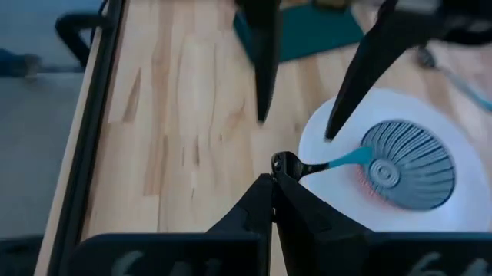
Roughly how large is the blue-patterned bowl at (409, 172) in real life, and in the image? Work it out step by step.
Physical size ≈ 11.6 cm
Edge pixels: (407, 121), (407, 208)
Size in the image = 208 − 121 = 87 px
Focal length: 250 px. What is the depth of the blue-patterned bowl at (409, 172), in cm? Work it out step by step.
Depth = focal length × physical size / size in the image = 250 × 11.6 / 87 = 33.3 cm
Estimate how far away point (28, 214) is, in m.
1.051
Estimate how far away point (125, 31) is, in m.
0.461
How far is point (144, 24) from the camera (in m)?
0.472
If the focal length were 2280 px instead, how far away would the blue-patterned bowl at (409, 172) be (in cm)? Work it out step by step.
Depth = focal length × physical size / size in the image = 2280 × 11.6 / 87 = 304.0 cm
